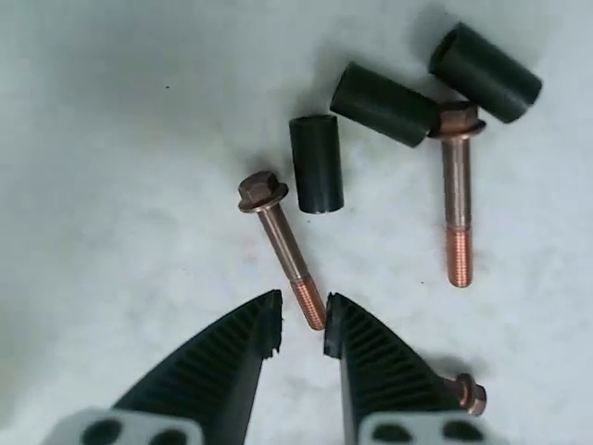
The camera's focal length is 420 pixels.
Q: In this photo, does the bolt at pixel (280, 243) lie less than 70 millimeters from the point the shot was taken from?
A: No.
Q: Which is closer to the camera if you compare the point at (86, 336) and the point at (149, 102)?
A: The point at (149, 102) sits closer.
Q: Depth order question: does the point at (574, 126) come after the point at (580, 356) going away from the camera?
A: No.
Q: I need to know if the point at (362, 315) is closer than 60 millimeters to the camera.
A: No.
Q: Estimate the distance from the camera to the point at (92, 178).
A: Roughly 170 millimeters.
